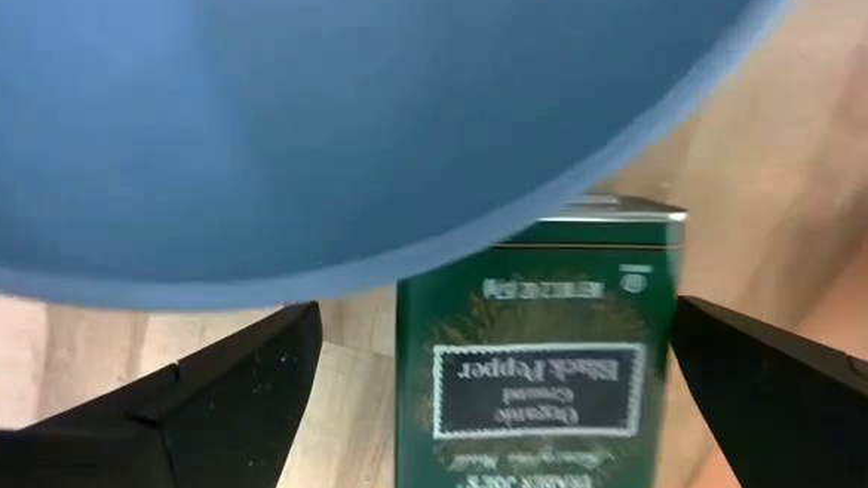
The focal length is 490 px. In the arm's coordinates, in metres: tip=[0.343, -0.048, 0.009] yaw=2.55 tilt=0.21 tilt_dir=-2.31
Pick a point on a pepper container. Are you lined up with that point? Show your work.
Pepper container: pixel (539, 367)
Spot straight below the gripper: (509, 325)
Gap right in the image ≈ 0.006 m
Gap up in the image ≈ -0.007 m
Image right, in the arm's axes = (cos(yaw), sin(yaw)) = (cos(2.55), sin(2.55)) = (-0.830, 0.558)
Image up, in the arm's axes = (-sin(yaw), cos(yaw)) = (-0.558, -0.830)
Move = gap right × image right + gap up × image up = 0.006 × (-0.830, 0.558) + (-0.007) × (-0.558, -0.830) = (-0.001, 0.009) m
Goal = tip + move = (0.343, -0.048) + (-0.001, 0.009) = (0.342, -0.039) m
Distance to move = √((-0.001)² + 0.009²) = 0.009 m
Lined up (within 0.02 m)? 0.009 < 0.02, so yes
